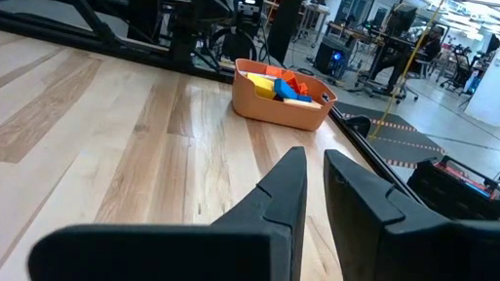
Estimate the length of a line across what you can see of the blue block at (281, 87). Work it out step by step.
True size: about 4.7 cm
Opposite edges: (275, 81), (292, 99)
Apparent size = sqrt((292 - 275)^2 + (99 - 81)^2) = 25 px
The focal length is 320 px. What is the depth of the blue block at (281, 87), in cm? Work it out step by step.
Depth = focal length * true size / apparent size = 320 * 4.7 / 25 = 60.2 cm
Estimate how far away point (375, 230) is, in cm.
6.4
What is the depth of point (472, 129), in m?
4.805
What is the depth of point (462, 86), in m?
5.316
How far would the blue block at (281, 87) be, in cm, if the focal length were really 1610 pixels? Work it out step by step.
Depth = focal length * true size / apparent size = 1610 * 4.7 / 25 = 302.7 cm
